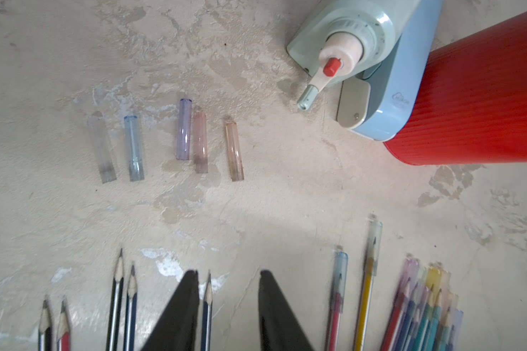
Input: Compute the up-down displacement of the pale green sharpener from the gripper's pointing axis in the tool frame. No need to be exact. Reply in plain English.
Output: Move 95 millimetres up.
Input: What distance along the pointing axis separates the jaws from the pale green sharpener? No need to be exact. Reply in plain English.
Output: Roughly 107 millimetres.
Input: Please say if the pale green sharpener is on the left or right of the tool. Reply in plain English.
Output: Right, I think.
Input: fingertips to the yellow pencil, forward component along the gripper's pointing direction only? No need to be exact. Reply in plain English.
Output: Around 111 millimetres to go.
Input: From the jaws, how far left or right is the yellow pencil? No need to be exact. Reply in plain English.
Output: For the yellow pencil: 140 millimetres to the right.
